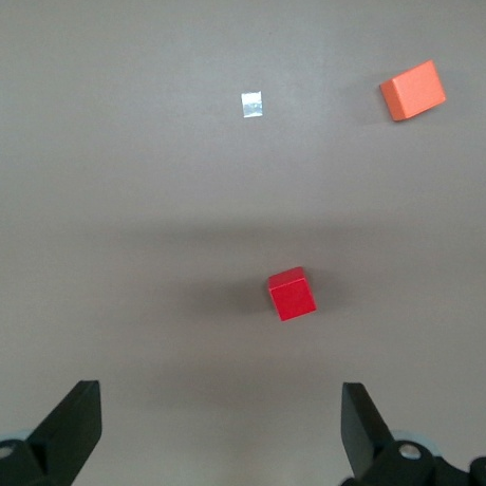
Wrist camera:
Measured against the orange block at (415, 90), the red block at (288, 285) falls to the left in the image.
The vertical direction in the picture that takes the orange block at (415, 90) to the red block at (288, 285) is down.
